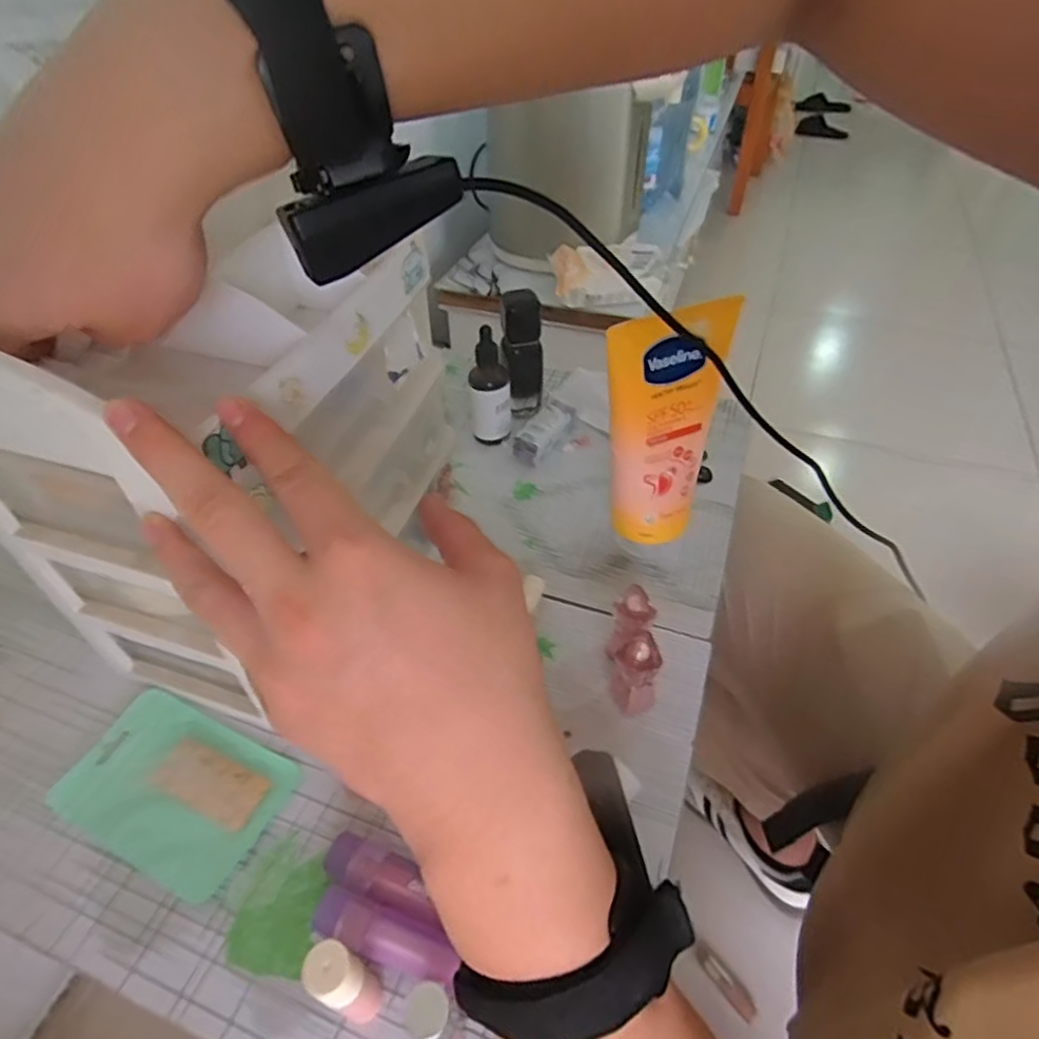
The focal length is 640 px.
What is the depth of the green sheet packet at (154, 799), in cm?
38.6
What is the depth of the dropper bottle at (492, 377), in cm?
58.2
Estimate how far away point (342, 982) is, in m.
0.276
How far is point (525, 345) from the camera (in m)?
0.590
